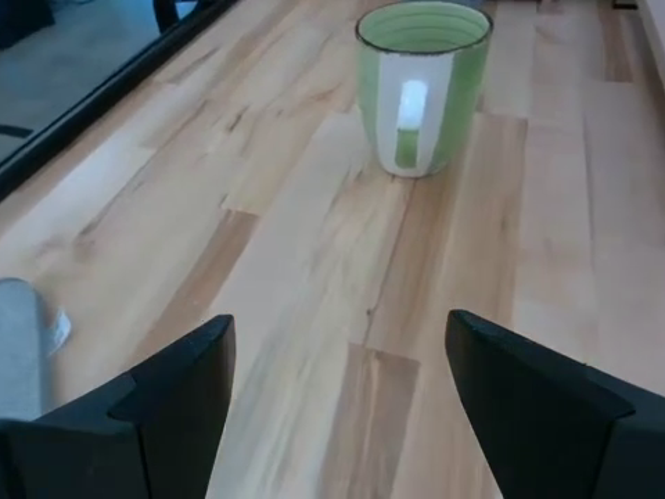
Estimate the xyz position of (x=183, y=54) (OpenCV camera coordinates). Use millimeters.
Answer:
(-183, -238, 535)

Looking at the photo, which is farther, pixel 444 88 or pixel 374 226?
pixel 374 226

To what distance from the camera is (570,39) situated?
514 millimetres

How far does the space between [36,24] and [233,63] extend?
120.07 inches

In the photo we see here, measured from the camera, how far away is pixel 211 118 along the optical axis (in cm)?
43.2

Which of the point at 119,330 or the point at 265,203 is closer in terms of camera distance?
the point at 119,330

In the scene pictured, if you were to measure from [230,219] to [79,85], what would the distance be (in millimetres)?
2381

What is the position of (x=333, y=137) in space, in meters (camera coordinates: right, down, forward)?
(0.000, -0.099, 0.402)

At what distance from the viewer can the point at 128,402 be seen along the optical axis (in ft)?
0.201

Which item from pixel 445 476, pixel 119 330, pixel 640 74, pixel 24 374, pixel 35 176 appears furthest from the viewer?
pixel 640 74

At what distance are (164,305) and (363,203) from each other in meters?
0.161

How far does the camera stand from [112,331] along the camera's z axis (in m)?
0.266

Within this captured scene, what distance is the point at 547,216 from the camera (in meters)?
0.325

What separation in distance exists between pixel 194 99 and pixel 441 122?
10.84 inches

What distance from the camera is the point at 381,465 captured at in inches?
8.38

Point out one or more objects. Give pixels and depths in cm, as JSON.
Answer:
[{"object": "green mug", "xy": [420, 83], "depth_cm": 28.0}]

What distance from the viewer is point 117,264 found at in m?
0.304

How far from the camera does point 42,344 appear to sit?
0.251m
